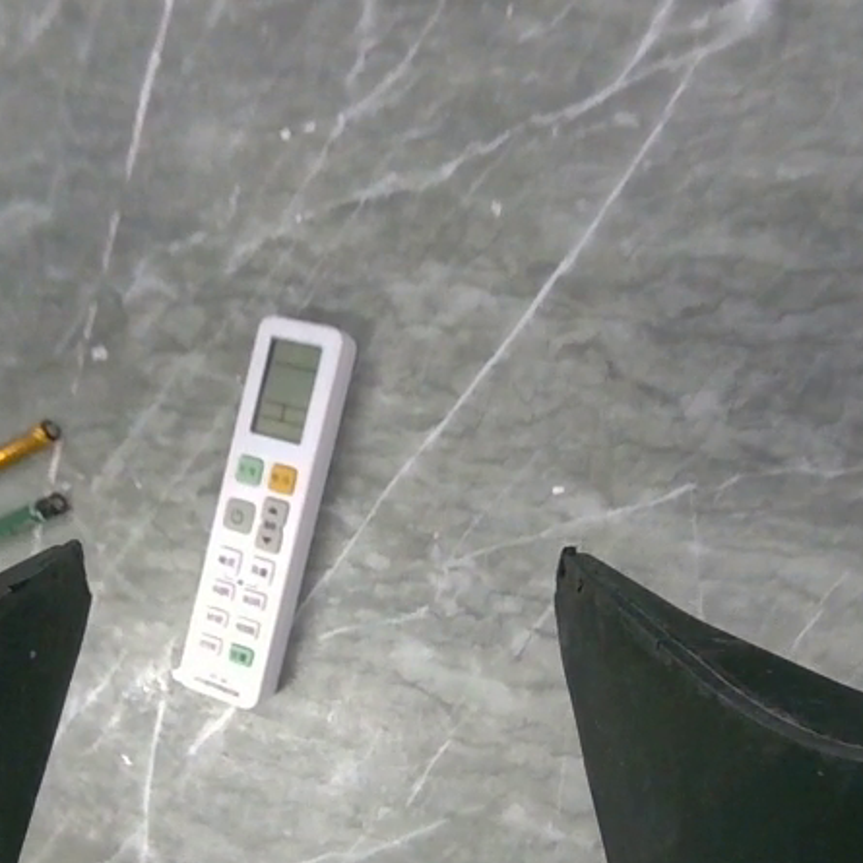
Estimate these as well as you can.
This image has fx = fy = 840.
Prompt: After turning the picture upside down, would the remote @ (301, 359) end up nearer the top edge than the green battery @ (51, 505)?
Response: no

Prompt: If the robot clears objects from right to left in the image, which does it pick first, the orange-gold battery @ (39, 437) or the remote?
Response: the remote

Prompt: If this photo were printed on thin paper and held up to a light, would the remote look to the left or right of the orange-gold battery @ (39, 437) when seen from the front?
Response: right

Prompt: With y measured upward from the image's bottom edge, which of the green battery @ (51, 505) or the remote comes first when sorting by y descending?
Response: the remote

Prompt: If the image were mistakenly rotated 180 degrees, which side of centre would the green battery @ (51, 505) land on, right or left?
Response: right

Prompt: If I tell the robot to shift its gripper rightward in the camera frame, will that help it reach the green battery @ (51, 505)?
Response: no

